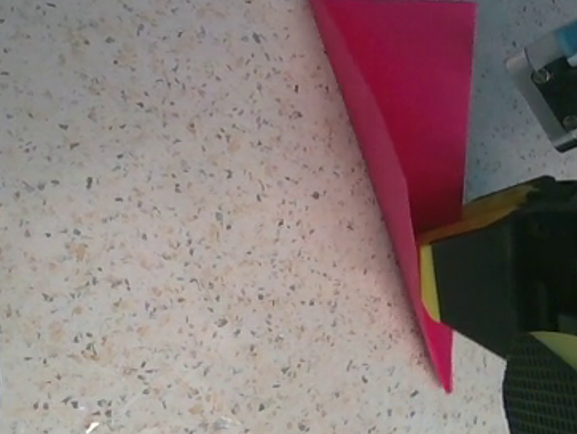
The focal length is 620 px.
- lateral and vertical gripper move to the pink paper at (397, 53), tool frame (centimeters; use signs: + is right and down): [+6.6, +2.2]
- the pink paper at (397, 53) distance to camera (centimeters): 27.9
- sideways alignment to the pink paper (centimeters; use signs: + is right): +6.6
